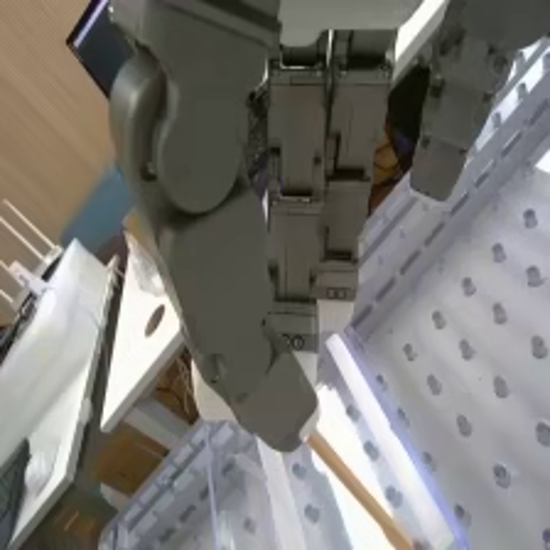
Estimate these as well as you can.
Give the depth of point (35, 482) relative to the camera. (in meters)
~0.677 meters.

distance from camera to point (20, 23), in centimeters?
~205.5 centimeters.

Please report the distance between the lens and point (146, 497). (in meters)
~0.346 meters.

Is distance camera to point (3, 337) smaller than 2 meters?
Yes.

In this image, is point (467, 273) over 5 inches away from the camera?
Yes.

